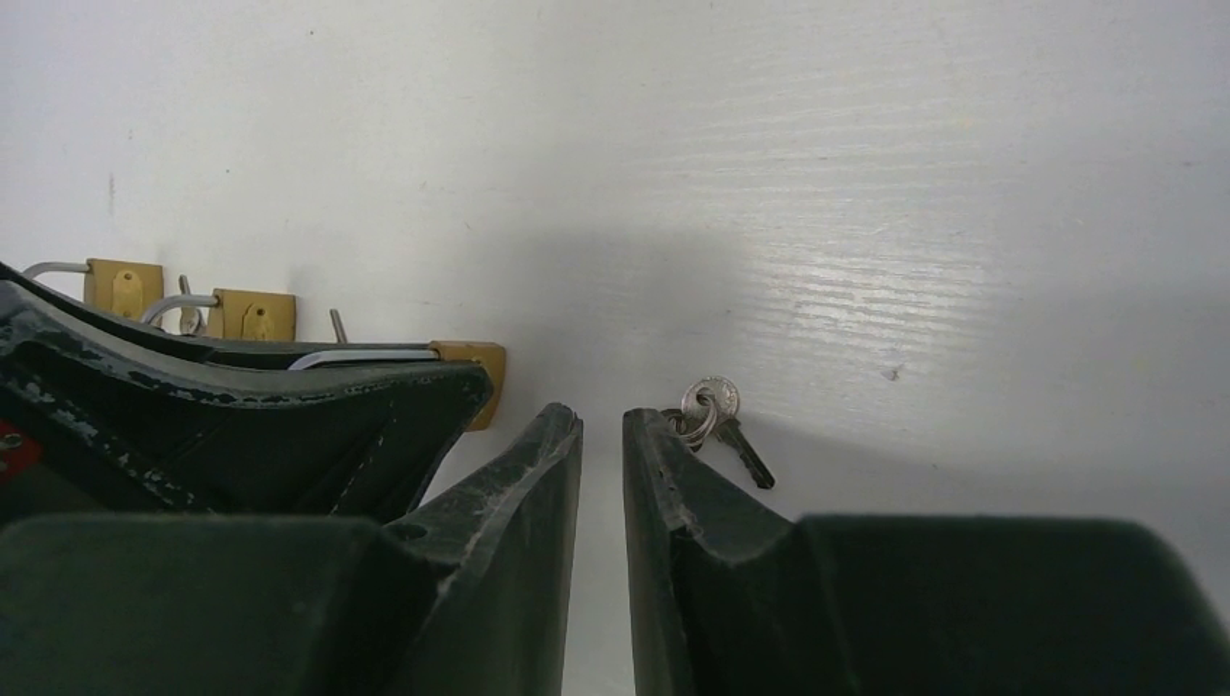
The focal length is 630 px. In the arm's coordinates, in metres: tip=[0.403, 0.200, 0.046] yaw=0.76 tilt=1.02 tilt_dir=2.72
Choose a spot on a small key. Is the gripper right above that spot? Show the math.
Small key: pixel (728, 434)
Where the gripper would land: (667, 412)
Error right in the picture ≈ 0.019 m
Error up in the picture ≈ -0.004 m
Picture right, in the arm's axes = (cos(yaw), sin(yaw)) = (cos(0.76), sin(0.76)) = (0.725, 0.689)
Picture up, in the arm's axes = (-sin(yaw), cos(yaw)) = (-0.689, 0.725)
Move = error right * picture right + error up * picture up = 0.019 * (0.725, 0.689) + (-0.004) * (-0.689, 0.725) = (0.017, 0.010) m
Target = tip + move = (0.403, 0.200) + (0.017, 0.010) = (0.420, 0.210) m
Distance to move = sqrt(0.017^2 + 0.010^2) = 0.01972 m
Lined up (within 0.02 m)? 0.01972 < 0.02, so yes
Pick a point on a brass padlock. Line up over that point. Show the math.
Brass padlock: pixel (121, 290)
Where the gripper would land: (667, 412)
Error right in the picture ≈ -0.302 m
Error up in the picture ≈ 0.050 m
Picture right, in the arm's axes = (cos(yaw), sin(yaw)) = (cos(0.76), sin(0.76)) = (0.725, 0.689)
Picture up, in the arm's axes = (-sin(yaw), cos(yaw)) = (-0.689, 0.725)
Move = error right * picture right + error up * picture up = -0.302 * (0.725, 0.689) + 0.050 * (-0.689, 0.725) = (-0.253, -0.172) m
Target = tip + move = (0.403, 0.200) + (-0.253, -0.172) = (0.150, 0.028) m
Distance to move = sqrt((-0.253)^2 + (-0.172)^2) = 0.306 m
Lined up before the move (within 0.02 m)? 0.306 >= 0.02, so no
